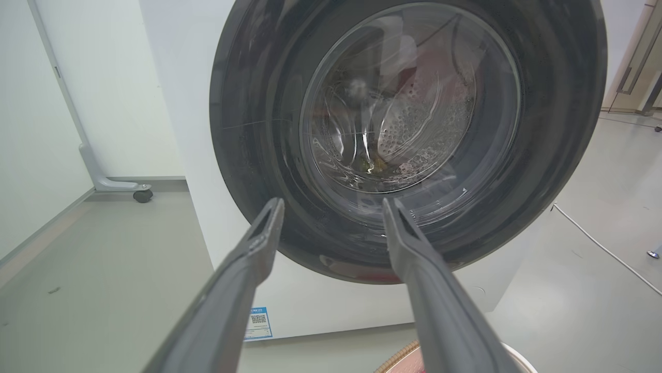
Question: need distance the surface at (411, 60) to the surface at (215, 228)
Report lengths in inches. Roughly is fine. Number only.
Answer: 14

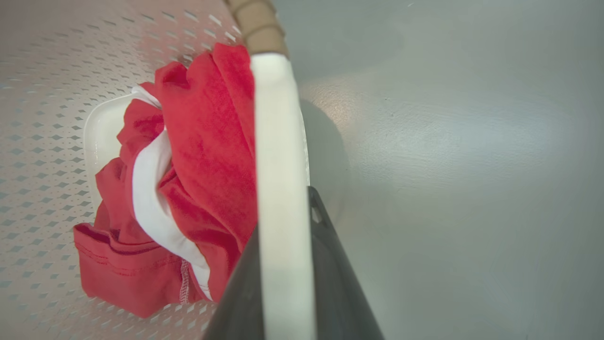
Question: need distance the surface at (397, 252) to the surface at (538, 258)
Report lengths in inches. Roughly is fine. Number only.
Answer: 4

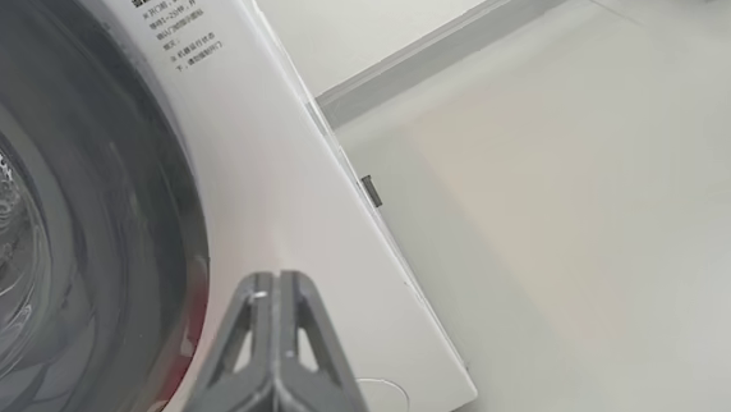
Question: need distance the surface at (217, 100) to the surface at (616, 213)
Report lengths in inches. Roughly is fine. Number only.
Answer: 20

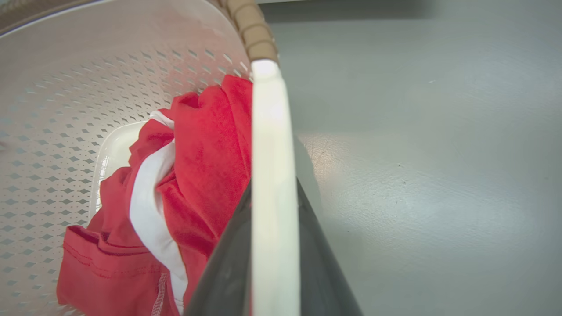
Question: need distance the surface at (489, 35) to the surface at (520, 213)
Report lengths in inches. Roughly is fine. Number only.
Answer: 6

